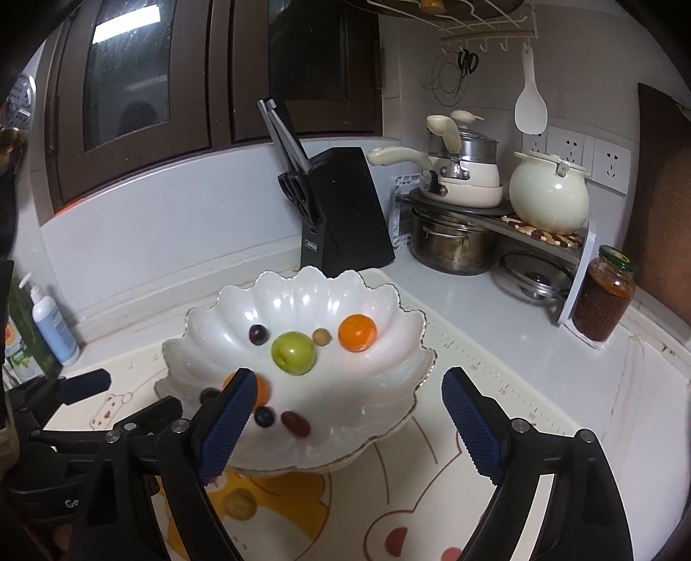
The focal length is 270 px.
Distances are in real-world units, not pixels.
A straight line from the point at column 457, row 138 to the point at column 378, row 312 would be 30 centimetres long.
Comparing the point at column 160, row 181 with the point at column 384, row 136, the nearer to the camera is the point at column 160, row 181.
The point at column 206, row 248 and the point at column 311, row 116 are 35 centimetres apart.
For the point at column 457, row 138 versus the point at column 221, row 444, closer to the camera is the point at column 221, row 444.
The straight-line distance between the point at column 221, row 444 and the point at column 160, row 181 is 44 centimetres.
